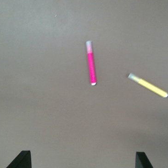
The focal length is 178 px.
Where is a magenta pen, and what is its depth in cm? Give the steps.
Location: (91, 63)
Endpoints: (88, 41), (93, 84)
Span in the image = √((93 - 88)² + (84 - 41)²) = 43 px
True span ≈ 13.4 cm
Depth = focal length × true span / span in the image = 178 × 13.4 / 43 = 55.5 cm
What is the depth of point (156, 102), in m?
0.554
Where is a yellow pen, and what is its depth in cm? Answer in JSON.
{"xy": [148, 85], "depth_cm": 54.2}
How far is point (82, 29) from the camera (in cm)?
53.6
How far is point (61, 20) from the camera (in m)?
0.537
